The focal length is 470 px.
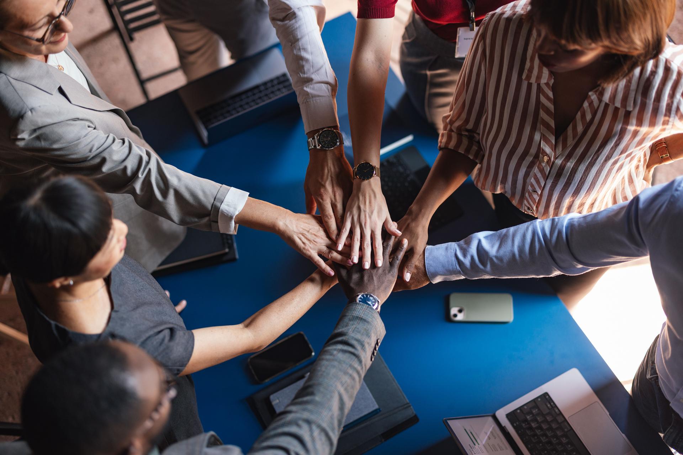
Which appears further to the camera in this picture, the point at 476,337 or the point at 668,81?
the point at 476,337

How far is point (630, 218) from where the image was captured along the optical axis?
109 cm

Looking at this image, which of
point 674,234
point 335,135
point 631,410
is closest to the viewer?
point 674,234

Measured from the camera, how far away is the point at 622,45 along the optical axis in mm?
951

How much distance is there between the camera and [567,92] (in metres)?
1.21

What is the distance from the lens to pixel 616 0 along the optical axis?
2.98 ft

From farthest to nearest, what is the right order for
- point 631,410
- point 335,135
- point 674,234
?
point 335,135 → point 631,410 → point 674,234

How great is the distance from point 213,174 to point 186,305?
0.53 m

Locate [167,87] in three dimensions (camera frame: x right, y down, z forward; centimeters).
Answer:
(-127, -102, 345)

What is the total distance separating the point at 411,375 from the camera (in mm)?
1454

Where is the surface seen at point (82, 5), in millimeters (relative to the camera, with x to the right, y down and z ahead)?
(-2040, -1753, 3723)

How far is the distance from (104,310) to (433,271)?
907 millimetres

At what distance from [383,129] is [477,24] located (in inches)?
19.9

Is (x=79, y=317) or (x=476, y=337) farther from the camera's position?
(x=476, y=337)

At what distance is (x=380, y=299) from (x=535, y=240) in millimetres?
459

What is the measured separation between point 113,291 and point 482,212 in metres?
1.19

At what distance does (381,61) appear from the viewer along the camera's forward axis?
1.60m

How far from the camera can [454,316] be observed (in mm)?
1512

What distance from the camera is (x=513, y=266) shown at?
4.42 ft

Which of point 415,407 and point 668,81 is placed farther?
point 415,407

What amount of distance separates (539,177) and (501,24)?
0.42 metres

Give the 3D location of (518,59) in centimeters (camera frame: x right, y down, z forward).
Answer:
(45, -42, 119)

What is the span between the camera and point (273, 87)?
1.92 meters
